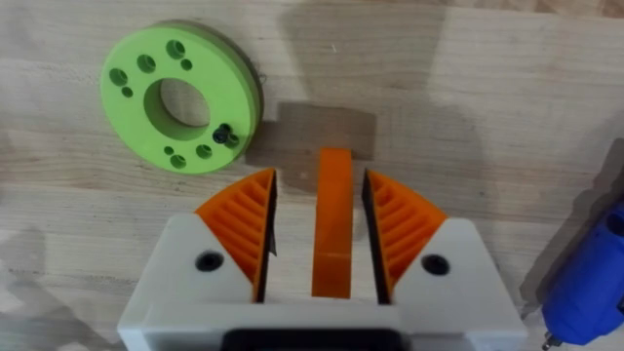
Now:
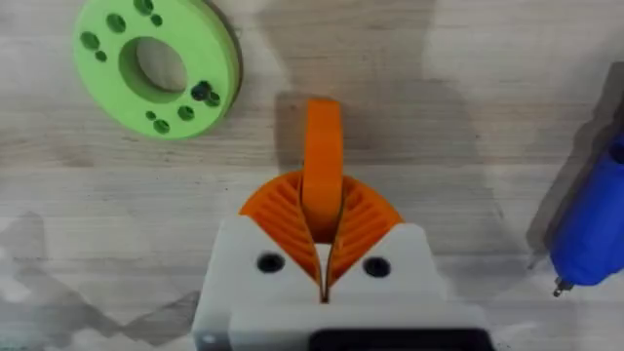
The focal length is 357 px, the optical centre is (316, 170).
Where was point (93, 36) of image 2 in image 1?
[121, 73]
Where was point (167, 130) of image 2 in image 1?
[183, 164]
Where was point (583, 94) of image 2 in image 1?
[585, 163]
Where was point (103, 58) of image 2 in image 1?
[129, 94]
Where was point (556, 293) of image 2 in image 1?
[544, 347]
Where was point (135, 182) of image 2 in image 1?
[142, 208]
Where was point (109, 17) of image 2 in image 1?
[140, 57]
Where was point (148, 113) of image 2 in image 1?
[167, 148]
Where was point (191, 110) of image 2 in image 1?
[209, 148]
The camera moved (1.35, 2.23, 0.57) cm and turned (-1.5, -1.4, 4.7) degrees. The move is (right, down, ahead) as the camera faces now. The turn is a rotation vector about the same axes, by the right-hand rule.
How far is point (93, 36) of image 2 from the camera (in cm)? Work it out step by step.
Same point in image 1: (121, 73)
Lens distortion: small
Corrected for the turn = (121, 73) rotated by (1.5, 1.4, -4.7) degrees = (123, 80)
Parallax in y = 80 - 36 = 44 px
Pixels from centre = 80 - 170 = -90 px
Depth = (focal length * move down - pixels from centre * move ahead) / parallax = (357 * 2.23 - (-90) * 0.57) / 44 = (796.11 - (-51.3)) / 44 = 847.41 / 44 = 19.3 cm
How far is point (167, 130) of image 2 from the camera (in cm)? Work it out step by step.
Same point in image 1: (183, 164)
Lens distortion: small
Corrected for the turn = (183, 164) rotated by (1.5, 1.4, -4.7) degrees = (192, 165)
Parallax in y = 165 - 130 = 35 px
Pixels from centre = 165 - 170 = -5 px
Depth = (focal length * move down - pixels from centre * move ahead) / parallax = (357 * 2.23 - (-5) * 0.57) / 35 = (796.11 - (-2.85)) / 35 = 798.96 / 35 = 22.8 cm
